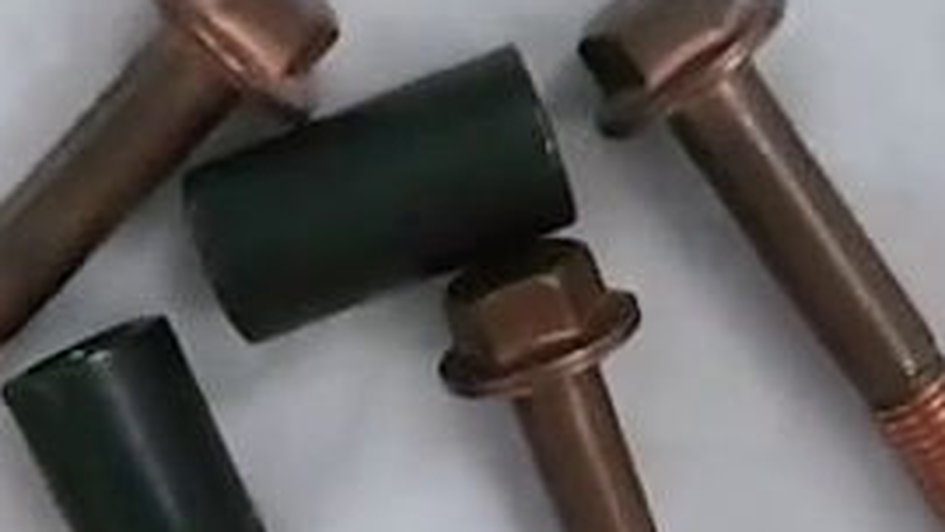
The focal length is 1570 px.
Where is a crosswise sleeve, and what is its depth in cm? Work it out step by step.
Position in the image: (376, 194)
Opposite edges: (199, 262), (554, 131)
Apparent size = sqrt((554 - 199)**2 + (262 - 131)**2) = 378 px
Real size ~ 3.7 cm
Depth = focal length * real size / apparent size = 1570 * 3.7 / 378 = 15.4 cm
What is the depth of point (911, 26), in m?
0.164
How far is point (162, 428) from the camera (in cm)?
16.0
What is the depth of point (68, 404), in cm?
15.9
